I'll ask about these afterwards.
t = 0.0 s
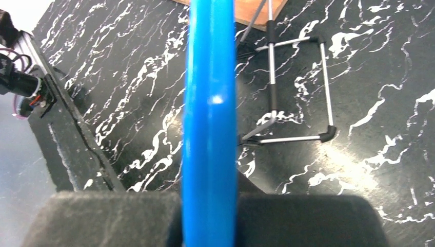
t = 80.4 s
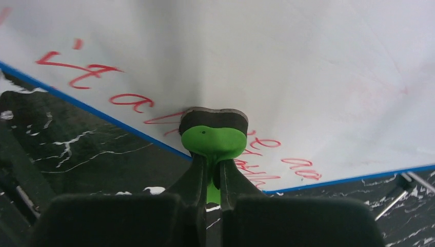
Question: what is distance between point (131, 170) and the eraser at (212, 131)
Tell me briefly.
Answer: roughly 4.5 inches

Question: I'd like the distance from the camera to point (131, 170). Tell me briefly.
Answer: Around 7.7 inches.

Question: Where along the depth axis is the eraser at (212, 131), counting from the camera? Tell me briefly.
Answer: 4.5 inches or so.

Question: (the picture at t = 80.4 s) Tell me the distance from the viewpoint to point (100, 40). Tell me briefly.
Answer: About 3.8 inches.

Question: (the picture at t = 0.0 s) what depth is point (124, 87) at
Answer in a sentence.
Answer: It's roughly 19.0 inches from the lens.

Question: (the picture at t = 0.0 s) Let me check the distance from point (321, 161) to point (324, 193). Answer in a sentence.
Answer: The distance is about 1.6 inches.

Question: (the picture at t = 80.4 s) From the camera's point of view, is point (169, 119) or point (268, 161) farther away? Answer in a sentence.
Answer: That would be point (268, 161).

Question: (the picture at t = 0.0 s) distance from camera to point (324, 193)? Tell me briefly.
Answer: 10.9 inches or so.

